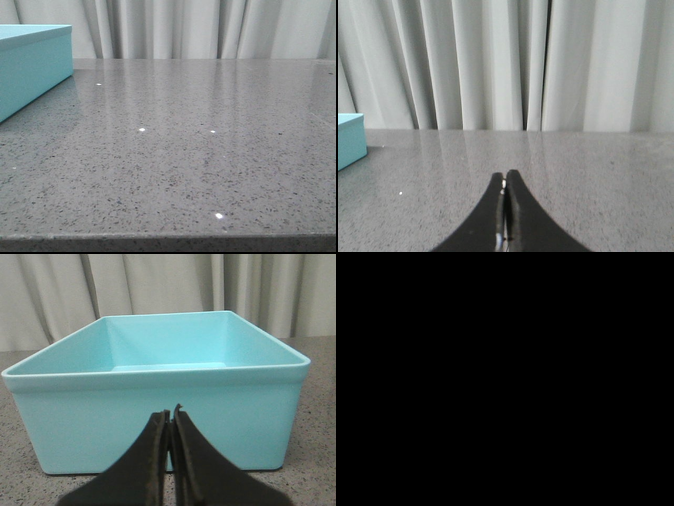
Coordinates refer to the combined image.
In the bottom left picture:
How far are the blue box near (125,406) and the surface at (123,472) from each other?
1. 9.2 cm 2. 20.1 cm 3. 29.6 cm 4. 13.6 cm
4. 13.6 cm
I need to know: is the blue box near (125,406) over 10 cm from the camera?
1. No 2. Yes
2. Yes
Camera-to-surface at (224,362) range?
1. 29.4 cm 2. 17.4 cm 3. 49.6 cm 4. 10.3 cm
3. 49.6 cm
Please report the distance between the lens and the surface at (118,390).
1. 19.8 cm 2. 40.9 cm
1. 19.8 cm
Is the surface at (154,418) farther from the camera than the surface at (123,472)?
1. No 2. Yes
2. Yes
